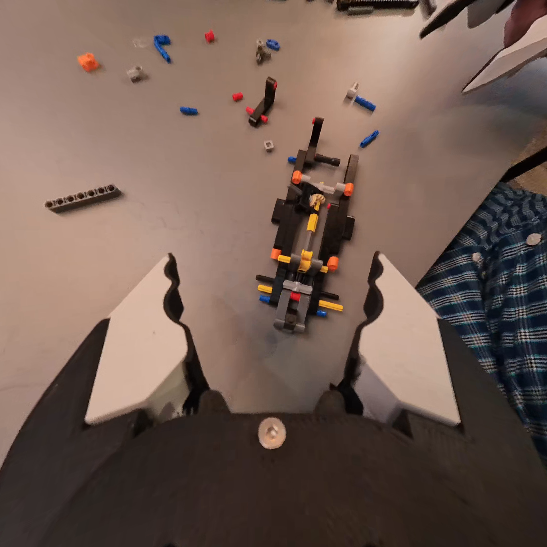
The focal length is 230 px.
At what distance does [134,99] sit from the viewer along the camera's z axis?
0.22 meters

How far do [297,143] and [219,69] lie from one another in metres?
0.12

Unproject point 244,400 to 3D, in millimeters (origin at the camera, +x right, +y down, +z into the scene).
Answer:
(-22, 99, 178)

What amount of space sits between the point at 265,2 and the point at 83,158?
0.27 meters

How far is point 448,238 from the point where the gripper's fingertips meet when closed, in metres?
0.19

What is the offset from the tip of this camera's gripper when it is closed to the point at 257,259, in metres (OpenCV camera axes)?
(-0.014, 0.003, 0.051)

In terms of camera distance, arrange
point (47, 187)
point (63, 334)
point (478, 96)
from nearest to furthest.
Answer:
point (63, 334) < point (47, 187) < point (478, 96)

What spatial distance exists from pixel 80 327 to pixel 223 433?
19.0 centimetres

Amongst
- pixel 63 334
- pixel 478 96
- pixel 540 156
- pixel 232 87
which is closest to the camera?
pixel 63 334

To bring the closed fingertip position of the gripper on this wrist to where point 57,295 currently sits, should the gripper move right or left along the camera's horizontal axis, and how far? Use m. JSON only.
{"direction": "left", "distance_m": 0.170}

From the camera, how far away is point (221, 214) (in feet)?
0.68

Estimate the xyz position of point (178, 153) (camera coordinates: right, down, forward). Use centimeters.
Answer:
(-8.9, -11.2, 21.6)

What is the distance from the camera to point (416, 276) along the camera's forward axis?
21.3cm

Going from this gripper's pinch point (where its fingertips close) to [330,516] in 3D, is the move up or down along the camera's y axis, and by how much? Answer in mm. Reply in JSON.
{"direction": "down", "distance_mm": 57}

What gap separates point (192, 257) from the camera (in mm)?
197

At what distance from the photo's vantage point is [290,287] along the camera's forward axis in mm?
189

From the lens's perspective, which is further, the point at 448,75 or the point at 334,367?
the point at 448,75

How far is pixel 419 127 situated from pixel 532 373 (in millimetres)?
247

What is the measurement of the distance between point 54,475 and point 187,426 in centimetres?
2.7

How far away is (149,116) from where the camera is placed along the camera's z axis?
221 millimetres

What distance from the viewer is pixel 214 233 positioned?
20.4 cm

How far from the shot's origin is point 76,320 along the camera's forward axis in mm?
178

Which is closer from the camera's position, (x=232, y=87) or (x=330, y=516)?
(x=330, y=516)

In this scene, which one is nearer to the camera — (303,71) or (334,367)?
(334,367)

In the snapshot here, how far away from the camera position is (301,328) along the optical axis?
0.18 meters

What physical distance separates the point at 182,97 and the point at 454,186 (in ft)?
0.95

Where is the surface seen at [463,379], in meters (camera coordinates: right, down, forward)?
(0.053, 0.029, 0.063)
